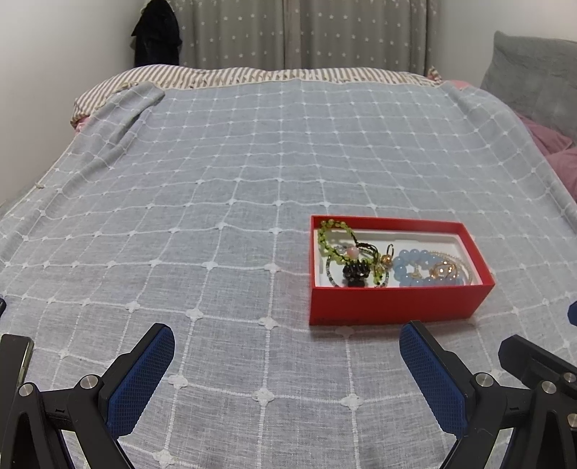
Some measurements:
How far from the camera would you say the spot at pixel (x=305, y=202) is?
~15.5in
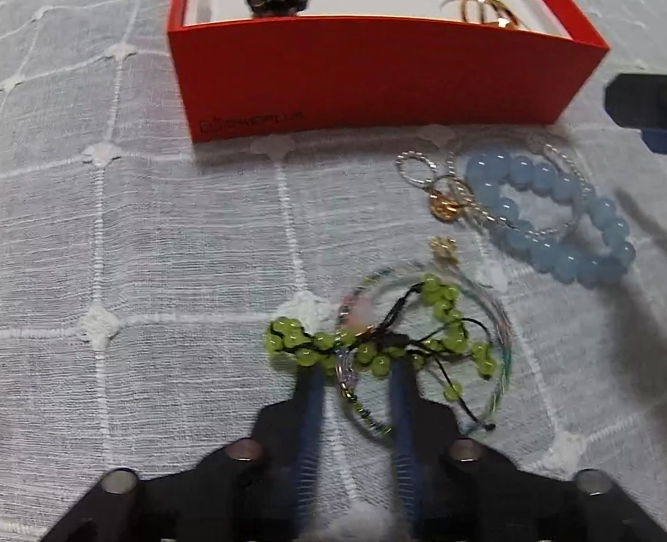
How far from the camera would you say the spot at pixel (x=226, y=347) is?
~4.8in
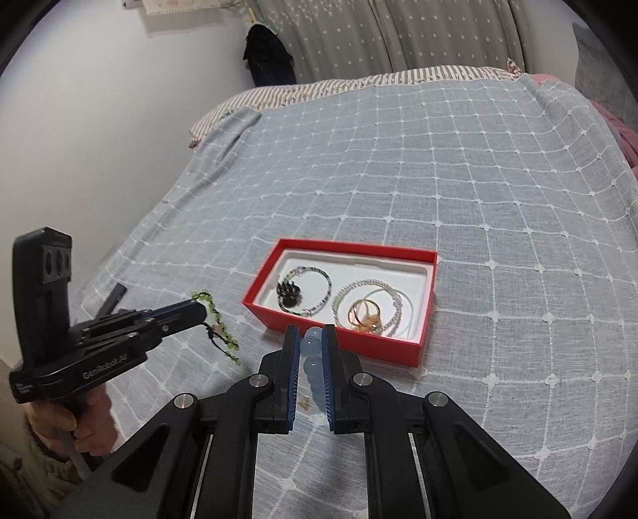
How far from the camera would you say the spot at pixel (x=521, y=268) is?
~8.4in
